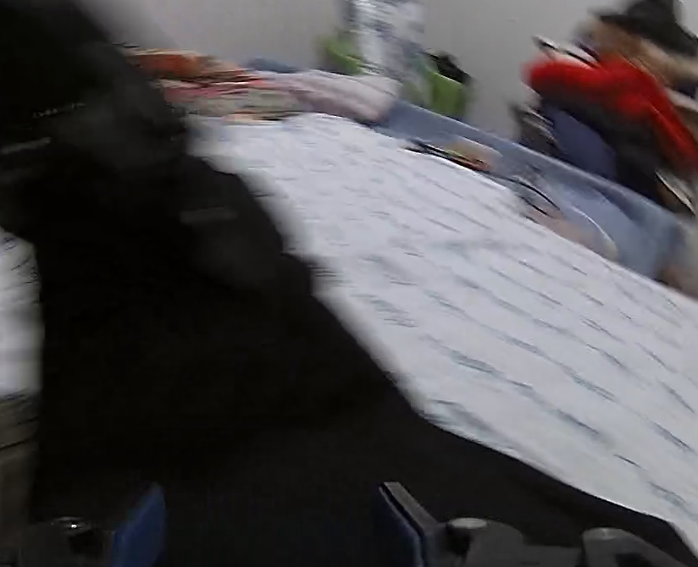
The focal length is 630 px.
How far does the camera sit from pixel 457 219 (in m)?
0.74

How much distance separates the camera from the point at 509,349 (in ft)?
1.47

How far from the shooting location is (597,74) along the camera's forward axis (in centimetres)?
208.0

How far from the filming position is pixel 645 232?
125.7 centimetres

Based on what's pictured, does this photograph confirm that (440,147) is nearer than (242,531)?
No

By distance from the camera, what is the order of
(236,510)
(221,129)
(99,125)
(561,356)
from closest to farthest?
(99,125) → (236,510) → (561,356) → (221,129)

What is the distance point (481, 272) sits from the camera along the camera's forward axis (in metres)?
0.59

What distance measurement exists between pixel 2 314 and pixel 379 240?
1.177 feet

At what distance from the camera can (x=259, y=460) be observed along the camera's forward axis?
0.26 m

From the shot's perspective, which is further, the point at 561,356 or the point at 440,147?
the point at 440,147

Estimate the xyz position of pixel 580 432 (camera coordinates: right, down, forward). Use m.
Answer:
(0.146, 0.089, 0.365)

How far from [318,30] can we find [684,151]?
1733 millimetres

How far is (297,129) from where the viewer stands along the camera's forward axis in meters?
1.02

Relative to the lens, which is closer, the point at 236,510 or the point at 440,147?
the point at 236,510

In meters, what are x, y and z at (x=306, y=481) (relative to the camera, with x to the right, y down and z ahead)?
(-0.017, 0.084, 0.255)

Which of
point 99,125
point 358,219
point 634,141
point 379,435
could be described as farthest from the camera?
point 634,141

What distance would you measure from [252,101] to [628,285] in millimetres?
967

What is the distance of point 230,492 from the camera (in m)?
0.24

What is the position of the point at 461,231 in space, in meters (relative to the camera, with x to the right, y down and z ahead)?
(0.128, -0.060, 0.705)

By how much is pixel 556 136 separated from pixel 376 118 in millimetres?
851

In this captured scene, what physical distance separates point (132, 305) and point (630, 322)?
0.50m

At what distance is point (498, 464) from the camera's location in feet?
1.00

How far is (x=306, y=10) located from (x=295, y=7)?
0.201 feet
